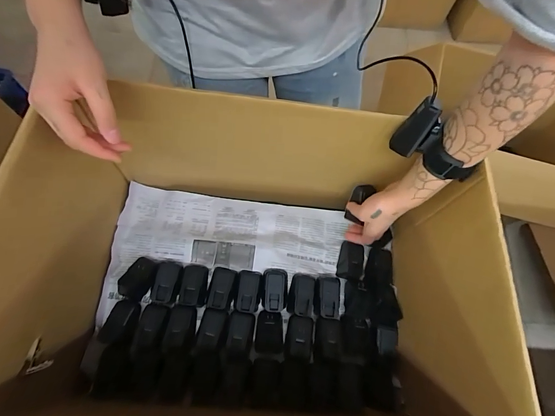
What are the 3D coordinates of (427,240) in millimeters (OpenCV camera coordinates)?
(225, 48, 466)

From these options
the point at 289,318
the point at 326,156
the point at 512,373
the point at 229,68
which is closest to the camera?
the point at 512,373

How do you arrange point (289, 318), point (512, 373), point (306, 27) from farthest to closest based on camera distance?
point (289, 318), point (306, 27), point (512, 373)

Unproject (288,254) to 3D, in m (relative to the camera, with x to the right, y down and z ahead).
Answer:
(0.019, 0.083, 0.561)

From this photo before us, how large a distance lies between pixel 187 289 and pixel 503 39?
1.47 m

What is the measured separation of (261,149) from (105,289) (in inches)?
14.45

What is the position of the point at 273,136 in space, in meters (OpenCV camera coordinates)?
(-0.007, -0.136, 0.593)

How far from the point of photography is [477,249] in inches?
13.99

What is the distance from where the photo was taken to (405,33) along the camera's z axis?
1.49 meters

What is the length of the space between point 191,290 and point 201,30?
1.258 ft

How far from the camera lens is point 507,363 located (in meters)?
0.29

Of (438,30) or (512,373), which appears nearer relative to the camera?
(512,373)

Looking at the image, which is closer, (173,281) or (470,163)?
(470,163)

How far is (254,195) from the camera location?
0.63 metres

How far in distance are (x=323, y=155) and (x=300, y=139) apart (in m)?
0.06

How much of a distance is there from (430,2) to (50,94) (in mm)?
1661

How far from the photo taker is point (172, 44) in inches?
17.03

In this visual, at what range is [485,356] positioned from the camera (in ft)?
1.07

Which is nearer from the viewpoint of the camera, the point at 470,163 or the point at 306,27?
the point at 470,163

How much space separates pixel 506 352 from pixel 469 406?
0.09m

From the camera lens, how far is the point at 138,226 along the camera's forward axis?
0.58 meters

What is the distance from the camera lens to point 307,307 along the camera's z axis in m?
0.51

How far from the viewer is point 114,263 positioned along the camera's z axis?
1.759 ft
